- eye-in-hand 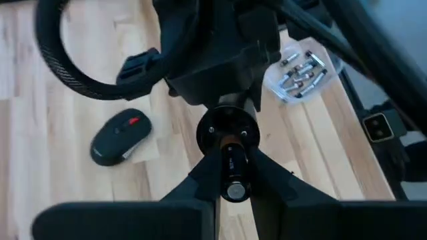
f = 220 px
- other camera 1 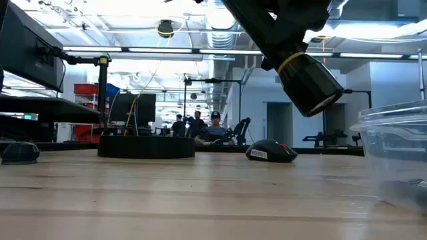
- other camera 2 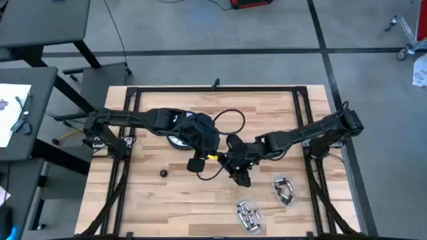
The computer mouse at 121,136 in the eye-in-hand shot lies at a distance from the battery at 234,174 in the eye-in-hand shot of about 30 cm.
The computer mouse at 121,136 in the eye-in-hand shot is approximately 6 cm in width.
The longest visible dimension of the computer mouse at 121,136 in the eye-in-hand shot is 11 cm.
